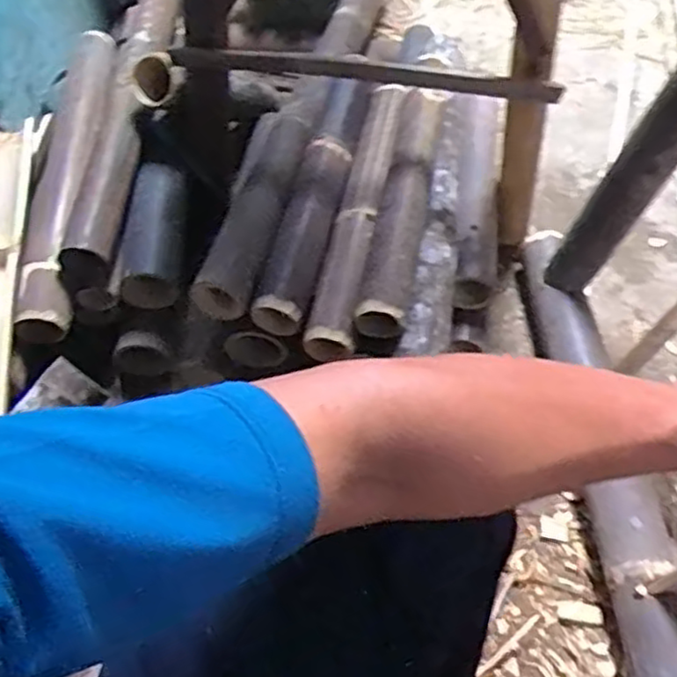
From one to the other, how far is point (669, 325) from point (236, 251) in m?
0.476

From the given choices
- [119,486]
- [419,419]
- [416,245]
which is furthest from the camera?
[416,245]

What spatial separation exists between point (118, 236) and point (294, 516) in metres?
0.642

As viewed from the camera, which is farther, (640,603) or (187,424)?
(640,603)

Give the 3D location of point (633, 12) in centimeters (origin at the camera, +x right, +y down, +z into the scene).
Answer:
(57.9, -63.9, 138.2)

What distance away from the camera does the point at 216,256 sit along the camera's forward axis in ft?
2.626

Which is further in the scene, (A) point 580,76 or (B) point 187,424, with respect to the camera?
(A) point 580,76

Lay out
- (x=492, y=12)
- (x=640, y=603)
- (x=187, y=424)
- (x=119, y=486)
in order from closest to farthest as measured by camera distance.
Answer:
(x=119, y=486)
(x=187, y=424)
(x=640, y=603)
(x=492, y=12)

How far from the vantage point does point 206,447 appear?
0.275 meters

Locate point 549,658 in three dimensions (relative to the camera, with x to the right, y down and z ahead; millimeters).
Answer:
(223, 340, 747)

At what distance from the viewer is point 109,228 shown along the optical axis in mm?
823

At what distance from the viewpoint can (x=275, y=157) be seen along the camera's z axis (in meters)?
0.924

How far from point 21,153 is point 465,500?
0.783 m

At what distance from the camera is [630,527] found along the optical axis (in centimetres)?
73.3

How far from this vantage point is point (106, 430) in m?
0.256

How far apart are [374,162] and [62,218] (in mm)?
385

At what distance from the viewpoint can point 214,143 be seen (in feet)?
3.541

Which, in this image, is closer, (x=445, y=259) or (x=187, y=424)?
(x=187, y=424)

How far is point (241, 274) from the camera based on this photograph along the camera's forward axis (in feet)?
2.630

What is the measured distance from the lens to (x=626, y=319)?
0.981 m

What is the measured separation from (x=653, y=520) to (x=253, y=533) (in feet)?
2.095

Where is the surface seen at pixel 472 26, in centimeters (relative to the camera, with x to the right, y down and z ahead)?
(26.9, -62.4, 141.1)

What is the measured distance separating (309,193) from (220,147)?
0.292m
